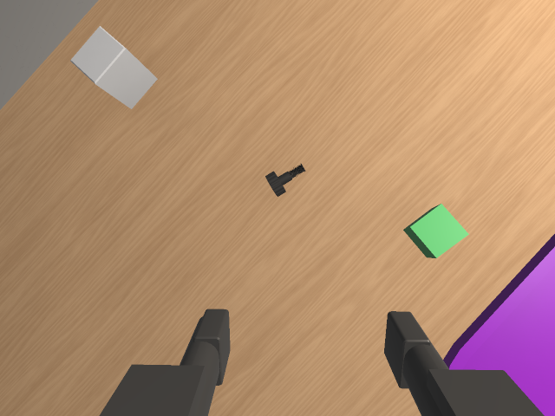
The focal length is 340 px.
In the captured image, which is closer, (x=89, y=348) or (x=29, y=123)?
(x=89, y=348)

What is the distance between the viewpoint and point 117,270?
29.0 centimetres

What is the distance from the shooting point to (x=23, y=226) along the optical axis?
1.030 feet

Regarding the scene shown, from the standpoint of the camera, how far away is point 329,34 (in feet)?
0.93

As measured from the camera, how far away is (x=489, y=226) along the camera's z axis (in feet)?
0.79

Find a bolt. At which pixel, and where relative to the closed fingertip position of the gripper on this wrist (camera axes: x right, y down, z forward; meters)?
(283, 179), offset (-0.008, -0.072, 0.124)

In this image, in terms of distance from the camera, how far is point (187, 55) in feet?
1.00

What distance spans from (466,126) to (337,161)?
3.91 inches

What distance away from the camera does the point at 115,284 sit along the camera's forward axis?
289mm

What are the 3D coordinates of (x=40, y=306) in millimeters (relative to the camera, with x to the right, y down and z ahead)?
(-211, 88, 299)

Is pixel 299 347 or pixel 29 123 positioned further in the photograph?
pixel 29 123

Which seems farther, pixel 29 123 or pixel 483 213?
pixel 29 123

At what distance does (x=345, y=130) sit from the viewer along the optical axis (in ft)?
0.89

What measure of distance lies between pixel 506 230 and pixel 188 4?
0.33 meters

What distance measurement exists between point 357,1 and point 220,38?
0.12m

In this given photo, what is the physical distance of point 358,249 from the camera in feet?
0.84

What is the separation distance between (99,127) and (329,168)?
21.6 cm

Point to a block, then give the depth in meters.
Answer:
(435, 231), 0.224 meters

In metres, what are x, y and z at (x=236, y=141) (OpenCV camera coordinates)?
(-0.035, -0.057, 0.287)
